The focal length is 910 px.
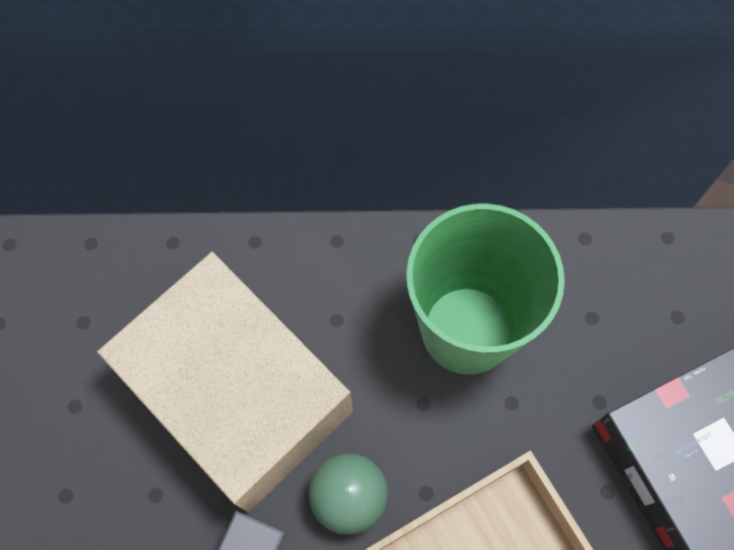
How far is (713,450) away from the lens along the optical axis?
0.524 metres

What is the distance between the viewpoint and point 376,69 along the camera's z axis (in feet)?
2.641

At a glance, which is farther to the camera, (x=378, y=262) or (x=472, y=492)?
(x=378, y=262)

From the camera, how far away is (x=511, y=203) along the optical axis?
1.089 metres

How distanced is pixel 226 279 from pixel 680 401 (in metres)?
0.277

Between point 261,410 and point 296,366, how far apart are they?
32 mm

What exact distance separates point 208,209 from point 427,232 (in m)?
0.639

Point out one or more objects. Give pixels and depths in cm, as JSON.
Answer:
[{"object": "cup", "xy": [483, 285], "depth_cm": 59.3}, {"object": "ball", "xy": [348, 493], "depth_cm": 51.8}, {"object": "box", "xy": [228, 381], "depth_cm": 52.5}]

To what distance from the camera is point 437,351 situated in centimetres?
54.3

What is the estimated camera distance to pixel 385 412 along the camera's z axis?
0.580 metres

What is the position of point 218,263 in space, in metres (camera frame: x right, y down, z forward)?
(-0.089, -0.007, 0.549)

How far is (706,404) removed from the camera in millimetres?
533

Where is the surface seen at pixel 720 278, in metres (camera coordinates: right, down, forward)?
(0.235, 0.002, 0.606)

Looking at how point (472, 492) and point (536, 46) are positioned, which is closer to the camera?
point (472, 492)

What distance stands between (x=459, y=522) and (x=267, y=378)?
0.149 m

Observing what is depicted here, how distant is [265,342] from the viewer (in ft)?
1.748

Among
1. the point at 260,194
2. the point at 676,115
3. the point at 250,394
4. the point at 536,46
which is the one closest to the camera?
the point at 250,394

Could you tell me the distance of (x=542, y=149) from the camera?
0.955 meters
